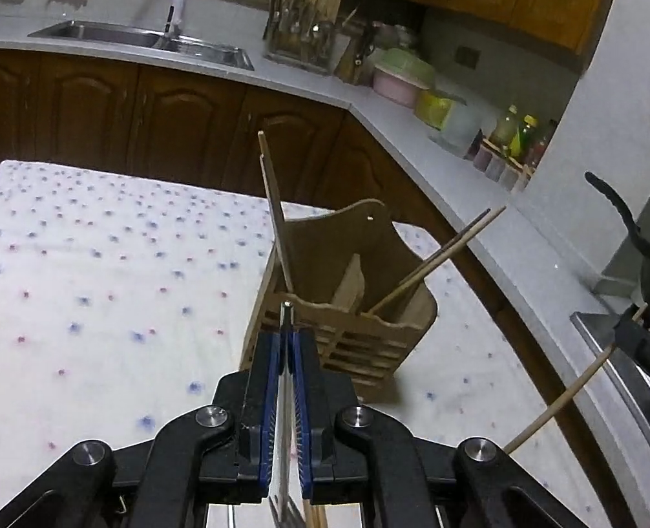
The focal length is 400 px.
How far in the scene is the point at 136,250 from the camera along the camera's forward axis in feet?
1.43

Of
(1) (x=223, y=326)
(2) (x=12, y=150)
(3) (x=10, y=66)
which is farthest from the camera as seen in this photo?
(2) (x=12, y=150)

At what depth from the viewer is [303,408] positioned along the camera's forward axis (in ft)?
0.28

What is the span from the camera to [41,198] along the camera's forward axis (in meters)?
0.43

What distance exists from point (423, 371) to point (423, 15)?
1980mm

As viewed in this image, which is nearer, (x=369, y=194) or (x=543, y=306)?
(x=543, y=306)

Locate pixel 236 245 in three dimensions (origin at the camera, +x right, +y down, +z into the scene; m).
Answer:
(-0.117, -0.024, 0.518)

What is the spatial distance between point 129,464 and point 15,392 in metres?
0.29

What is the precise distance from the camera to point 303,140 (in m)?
1.33

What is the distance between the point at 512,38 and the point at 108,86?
4.864 feet

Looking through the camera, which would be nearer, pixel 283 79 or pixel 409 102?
pixel 283 79

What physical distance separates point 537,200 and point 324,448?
1044 millimetres

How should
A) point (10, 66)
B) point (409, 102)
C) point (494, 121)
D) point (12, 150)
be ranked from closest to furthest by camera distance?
point (10, 66), point (12, 150), point (494, 121), point (409, 102)

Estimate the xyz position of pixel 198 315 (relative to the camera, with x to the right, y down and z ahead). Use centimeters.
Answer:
(-13.1, 5.5, 40.2)

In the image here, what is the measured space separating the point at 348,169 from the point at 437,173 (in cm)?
38.3

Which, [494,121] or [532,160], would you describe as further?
[494,121]

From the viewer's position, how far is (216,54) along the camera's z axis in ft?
4.07

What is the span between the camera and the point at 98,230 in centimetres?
43.6

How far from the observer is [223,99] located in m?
1.16

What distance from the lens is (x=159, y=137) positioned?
1.18 metres

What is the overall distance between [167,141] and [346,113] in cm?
61.4

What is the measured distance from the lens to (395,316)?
378 mm

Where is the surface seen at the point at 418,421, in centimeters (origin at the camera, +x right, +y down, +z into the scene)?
(10.2, 16.7, 39.5)
